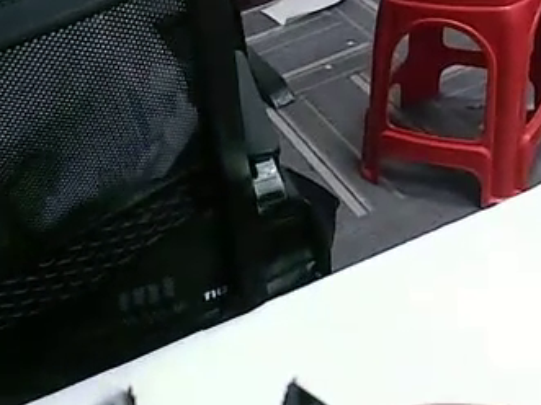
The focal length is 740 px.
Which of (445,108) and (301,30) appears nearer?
(445,108)

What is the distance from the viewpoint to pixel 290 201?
80.8 centimetres

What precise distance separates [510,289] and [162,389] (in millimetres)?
212

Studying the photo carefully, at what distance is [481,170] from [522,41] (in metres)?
0.229

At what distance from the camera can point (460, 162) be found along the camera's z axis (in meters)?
1.420

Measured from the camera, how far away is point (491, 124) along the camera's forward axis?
1.405 metres

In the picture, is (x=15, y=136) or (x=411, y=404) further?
(x=15, y=136)

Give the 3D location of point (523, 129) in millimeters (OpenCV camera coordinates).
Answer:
(460, -129, 1452)

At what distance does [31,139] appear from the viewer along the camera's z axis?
54.2 centimetres

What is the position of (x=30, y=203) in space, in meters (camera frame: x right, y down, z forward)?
(-0.201, 0.000, 0.603)

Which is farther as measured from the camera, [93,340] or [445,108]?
[445,108]

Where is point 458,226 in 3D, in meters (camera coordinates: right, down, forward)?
(0.119, 0.016, 0.493)

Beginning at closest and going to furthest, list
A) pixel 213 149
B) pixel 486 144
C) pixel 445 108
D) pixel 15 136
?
pixel 15 136
pixel 213 149
pixel 486 144
pixel 445 108

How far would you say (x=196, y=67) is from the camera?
54.5 centimetres

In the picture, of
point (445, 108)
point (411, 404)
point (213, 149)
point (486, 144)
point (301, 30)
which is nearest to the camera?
point (411, 404)

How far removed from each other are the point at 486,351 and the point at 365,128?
111.3cm

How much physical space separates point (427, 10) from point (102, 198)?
87.2 centimetres

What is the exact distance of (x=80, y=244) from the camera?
676mm

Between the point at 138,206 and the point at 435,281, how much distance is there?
1.020 feet

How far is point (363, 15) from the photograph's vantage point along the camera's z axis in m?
1.995

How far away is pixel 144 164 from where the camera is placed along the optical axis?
62.6cm

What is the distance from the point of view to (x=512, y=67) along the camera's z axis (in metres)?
1.341

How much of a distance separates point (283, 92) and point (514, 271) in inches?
53.00
